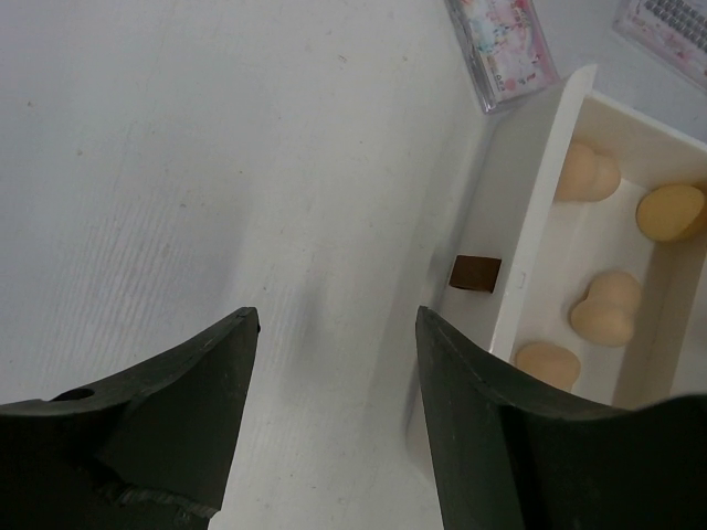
> i need the depth for point (x=329, y=487)
Options: 0.172 m | 0.285 m
0.285 m
> i need the depth for point (x=50, y=221)
Options: 0.497 m | 0.251 m | 0.354 m
0.251 m
> i need the depth for point (x=67, y=361)
Options: 0.252 m | 0.583 m | 0.383 m | 0.166 m
0.252 m
> i need the depth for point (x=214, y=496)
Options: 0.109 m | 0.050 m
0.109 m
